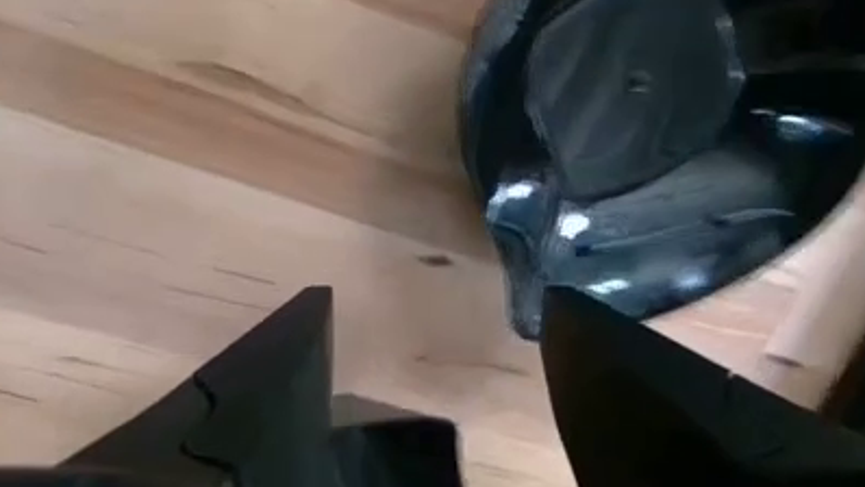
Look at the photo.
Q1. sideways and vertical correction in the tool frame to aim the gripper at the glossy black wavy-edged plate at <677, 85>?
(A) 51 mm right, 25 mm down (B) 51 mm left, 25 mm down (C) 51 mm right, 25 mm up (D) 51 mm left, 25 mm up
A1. C

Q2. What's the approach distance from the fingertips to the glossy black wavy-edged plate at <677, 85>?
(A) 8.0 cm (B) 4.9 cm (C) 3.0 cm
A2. B

